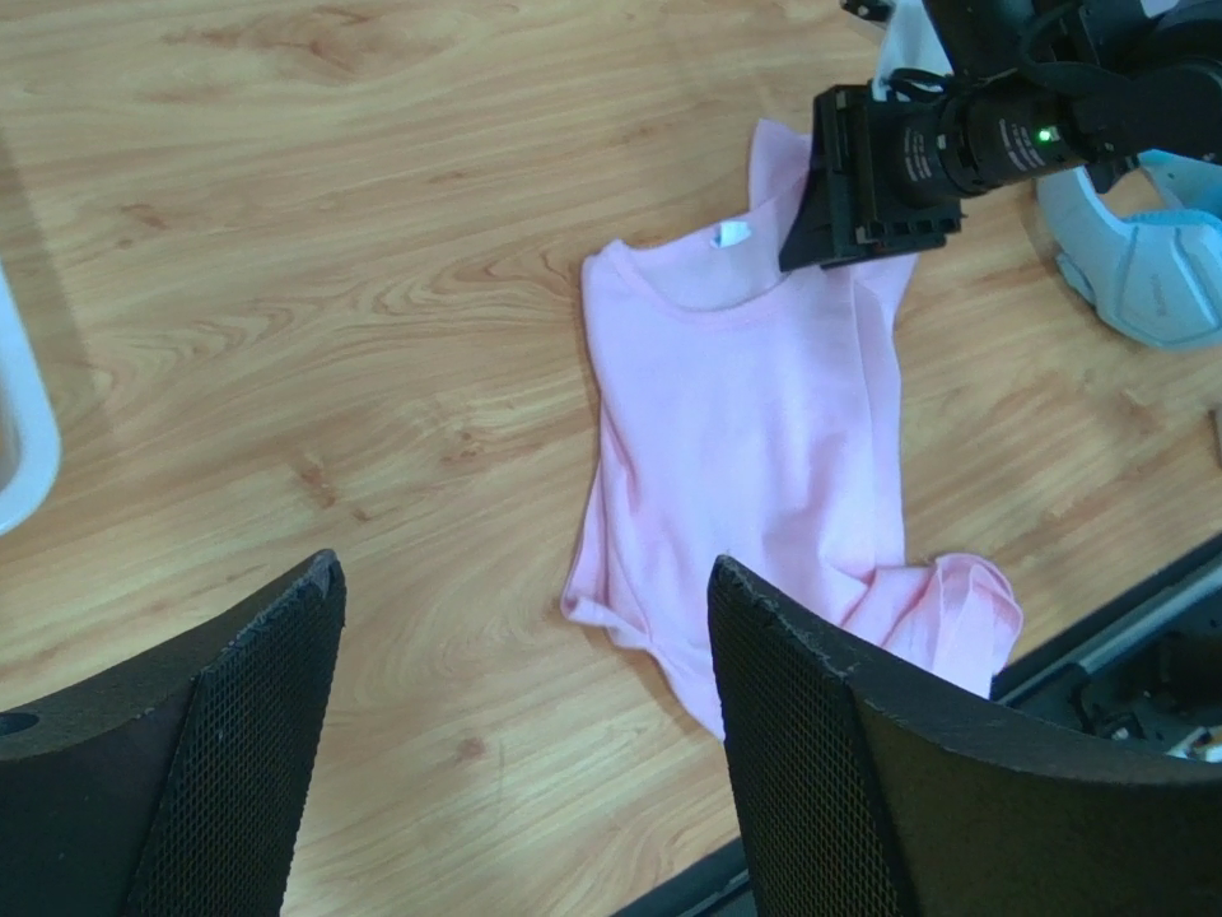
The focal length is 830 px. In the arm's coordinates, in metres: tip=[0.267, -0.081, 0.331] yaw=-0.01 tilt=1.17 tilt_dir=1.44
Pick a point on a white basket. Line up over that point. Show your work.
White basket: pixel (1, 494)
Going straight down, the gripper lands at: (368, 656)
Error right in the picture ≈ -0.156 m
Error up in the picture ≈ 0.053 m
Picture right, in the arm's axes = (cos(yaw), sin(yaw)) = (cos(-0.01), sin(-0.01)) = (1.000, -0.010)
Picture up, in the arm's axes = (-sin(yaw), cos(yaw)) = (0.010, 1.000)
Move = error right * picture right + error up * picture up = -0.156 * (1.000, -0.010) + 0.053 * (0.010, 1.000) = (-0.155, 0.055) m
Target = tip + move = (0.267, -0.081) + (-0.155, 0.055) = (0.112, -0.026) m
Distance to move = sqrt((-0.155)^2 + 0.055^2) = 0.164 m
Already lined up (within 0.02 m)? 0.164 >= 0.02, so no
